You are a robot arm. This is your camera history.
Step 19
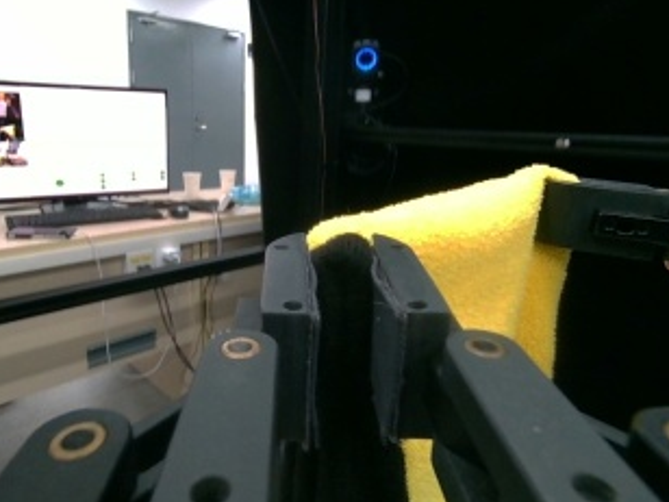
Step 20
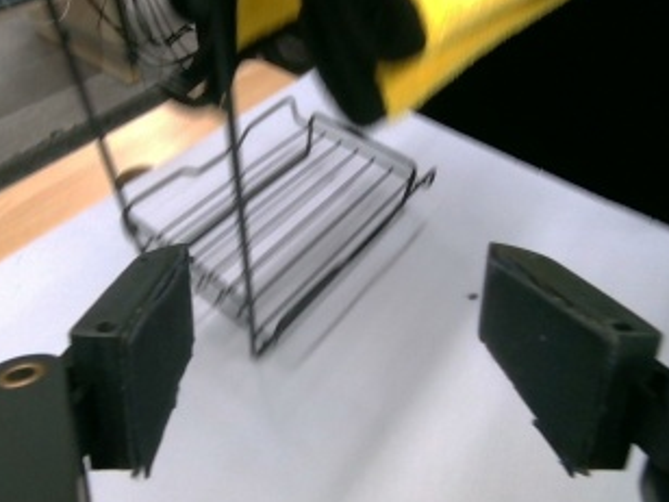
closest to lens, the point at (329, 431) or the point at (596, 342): The point at (596, 342).
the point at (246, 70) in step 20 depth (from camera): 568 mm.
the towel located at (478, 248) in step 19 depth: 159 mm.
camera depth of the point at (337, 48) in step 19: 1252 mm.
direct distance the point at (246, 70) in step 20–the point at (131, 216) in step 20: 274 mm.
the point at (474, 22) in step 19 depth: 1114 mm.
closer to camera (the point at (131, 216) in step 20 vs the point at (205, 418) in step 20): The point at (205, 418) in step 20.
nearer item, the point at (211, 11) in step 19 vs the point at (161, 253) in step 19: The point at (161, 253) in step 19.
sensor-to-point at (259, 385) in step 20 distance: 301 mm.
